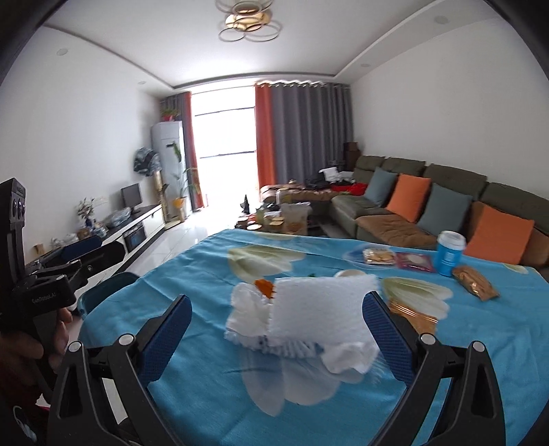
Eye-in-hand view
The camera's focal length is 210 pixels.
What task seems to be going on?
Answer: A hand-held gripper seems to be used to tidy or pick up items on a table.
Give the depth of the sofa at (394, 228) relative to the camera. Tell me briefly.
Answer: It's roughly 1.471 metres from the lens.
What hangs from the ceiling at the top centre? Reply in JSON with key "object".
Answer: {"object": "ceiling light"}
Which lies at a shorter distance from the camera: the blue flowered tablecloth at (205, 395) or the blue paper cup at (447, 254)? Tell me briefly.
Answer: The blue flowered tablecloth.
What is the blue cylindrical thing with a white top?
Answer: A blue cup or canister
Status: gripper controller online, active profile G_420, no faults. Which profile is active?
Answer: The active profile is G_420.
